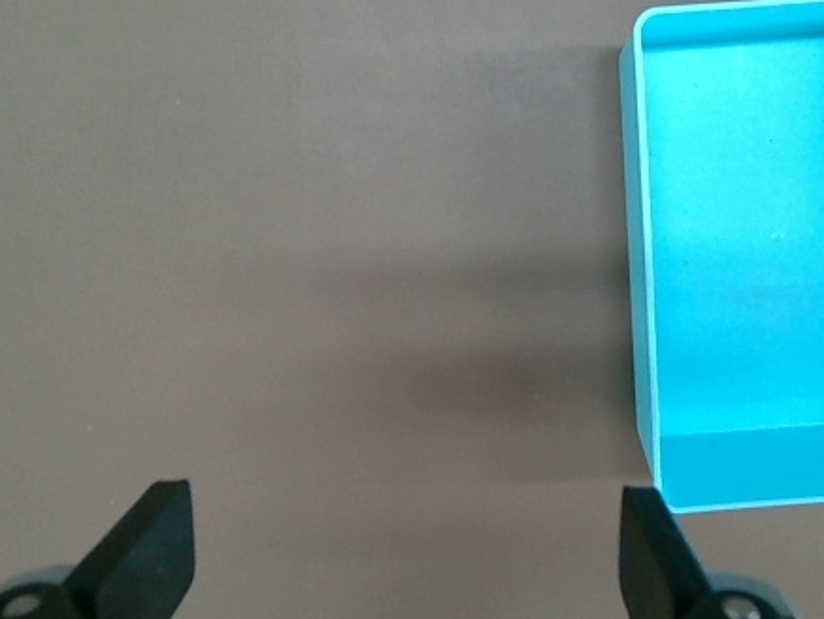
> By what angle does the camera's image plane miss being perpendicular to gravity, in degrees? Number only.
14
